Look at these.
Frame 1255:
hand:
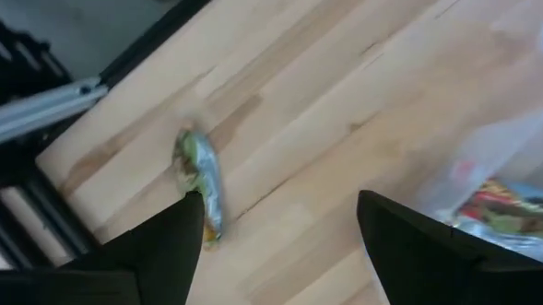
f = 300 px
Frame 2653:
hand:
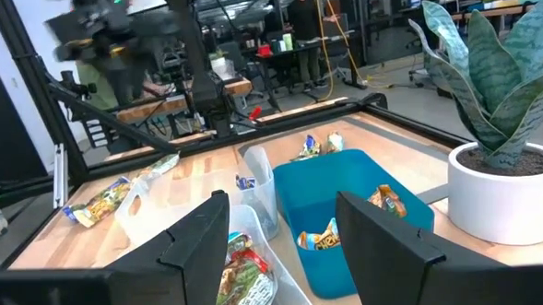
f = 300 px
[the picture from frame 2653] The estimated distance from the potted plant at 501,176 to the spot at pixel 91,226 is 57.8 centimeters.
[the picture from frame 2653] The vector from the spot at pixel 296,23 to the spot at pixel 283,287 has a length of 437.1 centimeters.
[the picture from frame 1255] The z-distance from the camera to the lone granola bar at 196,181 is 27.2 centimeters.
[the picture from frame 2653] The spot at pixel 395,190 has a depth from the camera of 32.2 centimeters.
